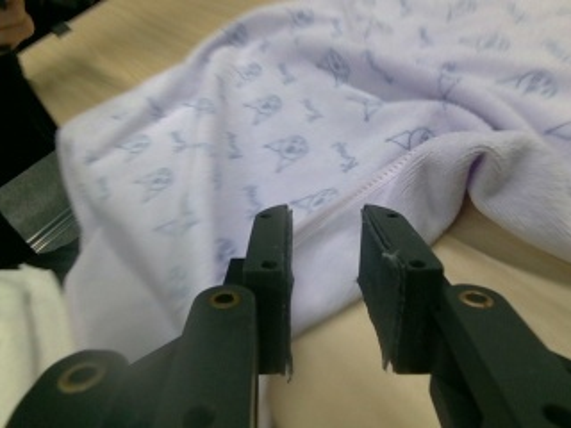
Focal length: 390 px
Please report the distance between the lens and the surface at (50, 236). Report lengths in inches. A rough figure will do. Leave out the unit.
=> 52
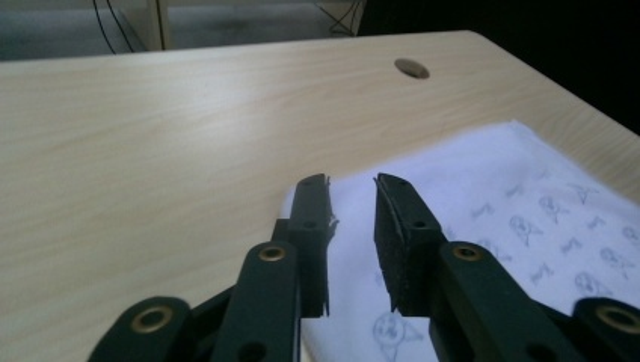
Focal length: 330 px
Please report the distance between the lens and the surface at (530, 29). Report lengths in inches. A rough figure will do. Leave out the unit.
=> 35
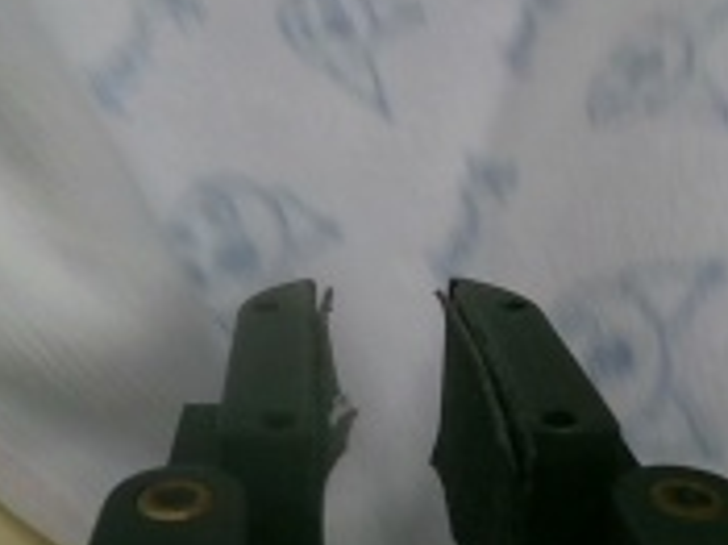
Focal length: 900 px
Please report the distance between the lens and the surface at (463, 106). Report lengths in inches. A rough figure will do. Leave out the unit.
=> 6
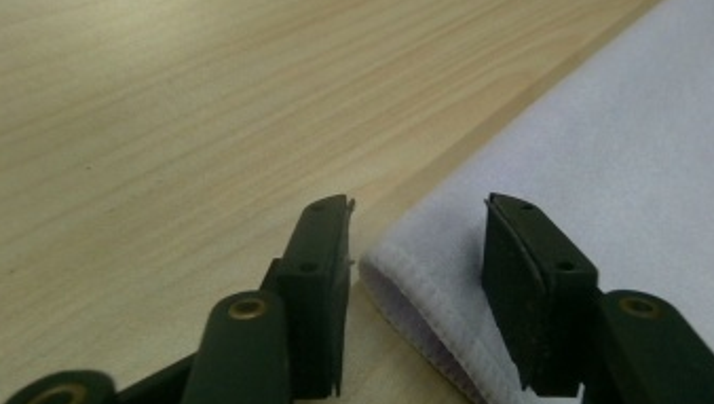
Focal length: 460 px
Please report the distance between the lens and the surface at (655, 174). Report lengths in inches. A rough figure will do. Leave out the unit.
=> 6
